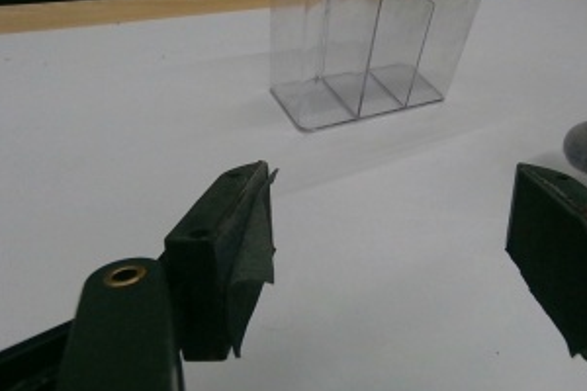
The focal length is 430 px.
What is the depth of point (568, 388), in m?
0.182
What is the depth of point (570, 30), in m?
0.487
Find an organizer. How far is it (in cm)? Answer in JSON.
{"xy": [374, 6], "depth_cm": 23.8}
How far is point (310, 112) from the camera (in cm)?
27.3
